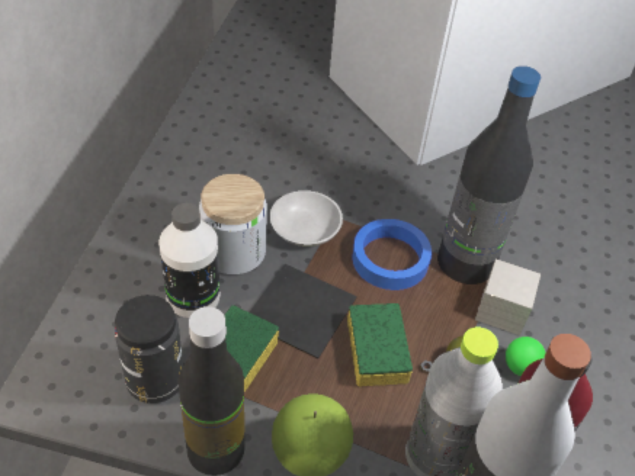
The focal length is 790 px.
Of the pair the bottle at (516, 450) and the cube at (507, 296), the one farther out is the cube.
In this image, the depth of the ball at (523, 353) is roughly 88 cm.
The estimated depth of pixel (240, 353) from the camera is 87 cm.
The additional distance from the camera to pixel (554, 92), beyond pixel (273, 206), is 18 cm.
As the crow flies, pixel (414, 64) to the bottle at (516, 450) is 58 cm.
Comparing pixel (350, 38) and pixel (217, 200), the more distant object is pixel (350, 38).
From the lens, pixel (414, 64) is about 105 cm away.
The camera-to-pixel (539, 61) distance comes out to 112 cm.
